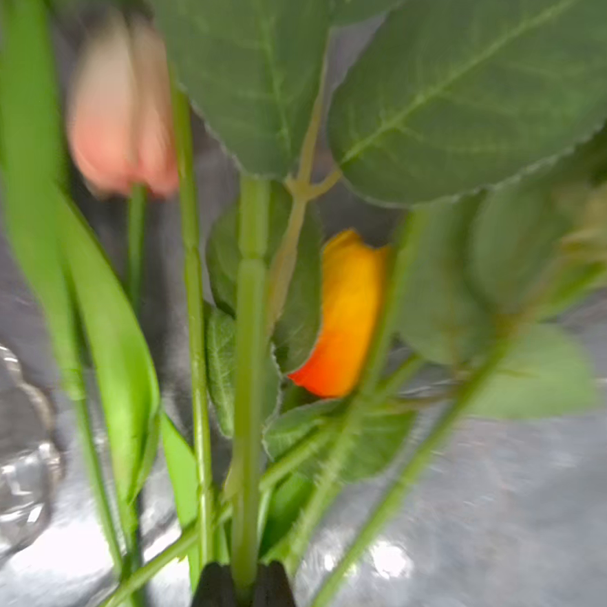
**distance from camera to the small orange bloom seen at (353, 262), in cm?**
Approximately 12.6 centimetres.

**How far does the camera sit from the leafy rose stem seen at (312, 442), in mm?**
Approximately 138 millimetres.

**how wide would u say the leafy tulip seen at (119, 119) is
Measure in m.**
Approximately 0.028 metres.

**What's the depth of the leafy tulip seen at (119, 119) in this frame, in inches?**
Approximately 4.9 inches.

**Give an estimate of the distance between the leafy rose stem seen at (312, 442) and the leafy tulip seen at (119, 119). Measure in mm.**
Approximately 101 millimetres.

